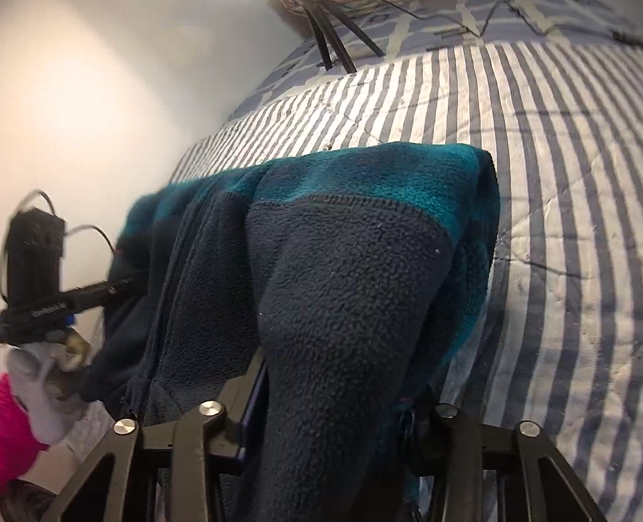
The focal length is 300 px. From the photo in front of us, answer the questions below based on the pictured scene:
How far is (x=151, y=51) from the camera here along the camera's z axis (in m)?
0.54

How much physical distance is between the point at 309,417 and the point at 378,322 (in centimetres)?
2.6

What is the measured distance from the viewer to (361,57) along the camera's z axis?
43.1 cm

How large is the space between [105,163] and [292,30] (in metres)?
0.90

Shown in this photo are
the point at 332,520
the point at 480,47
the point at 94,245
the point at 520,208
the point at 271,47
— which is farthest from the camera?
the point at 271,47

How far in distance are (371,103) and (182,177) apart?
0.42 meters

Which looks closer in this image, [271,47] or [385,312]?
[385,312]

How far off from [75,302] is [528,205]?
343 mm

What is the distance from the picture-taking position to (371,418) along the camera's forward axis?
0.06m

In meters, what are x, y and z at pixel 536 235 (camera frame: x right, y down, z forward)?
(0.132, -0.017, 0.147)

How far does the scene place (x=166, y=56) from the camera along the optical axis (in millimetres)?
580

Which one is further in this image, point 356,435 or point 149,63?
point 149,63

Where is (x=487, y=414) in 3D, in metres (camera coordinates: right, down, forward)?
(0.085, 0.077, 0.118)

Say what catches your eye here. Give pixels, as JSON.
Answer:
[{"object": "blue patterned cover", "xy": [464, 16]}]

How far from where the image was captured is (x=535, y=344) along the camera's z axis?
12.2 cm

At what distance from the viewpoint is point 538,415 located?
3.89 inches

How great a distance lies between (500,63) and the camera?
0.24 m

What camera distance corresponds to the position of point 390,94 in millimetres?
302
